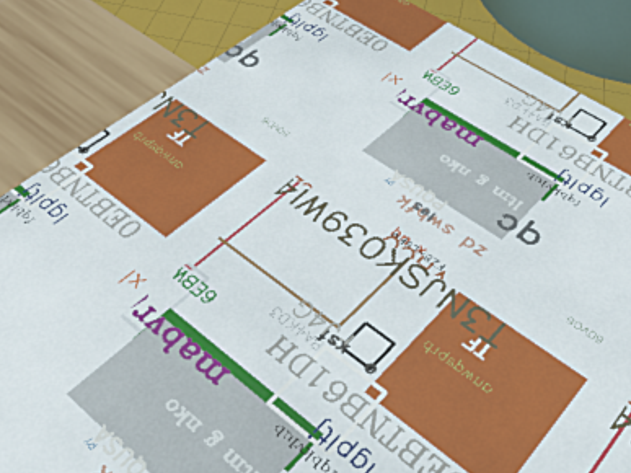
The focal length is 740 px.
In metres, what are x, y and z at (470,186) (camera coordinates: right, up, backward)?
(0.042, 0.013, -0.199)

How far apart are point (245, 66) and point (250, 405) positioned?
0.112 m

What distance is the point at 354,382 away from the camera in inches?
6.36

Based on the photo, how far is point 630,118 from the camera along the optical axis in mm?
218

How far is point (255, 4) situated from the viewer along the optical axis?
24.8 centimetres

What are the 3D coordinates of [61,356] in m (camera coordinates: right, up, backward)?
(-0.056, -0.027, -0.165)

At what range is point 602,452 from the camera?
15.2 centimetres

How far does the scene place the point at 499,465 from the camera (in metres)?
0.150

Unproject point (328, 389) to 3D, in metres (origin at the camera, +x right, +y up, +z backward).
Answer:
(0.003, -0.033, -0.161)

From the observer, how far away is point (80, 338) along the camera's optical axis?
0.551 ft

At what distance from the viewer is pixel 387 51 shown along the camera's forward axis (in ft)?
0.767

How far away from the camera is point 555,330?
171 mm

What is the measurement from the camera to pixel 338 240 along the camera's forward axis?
187mm
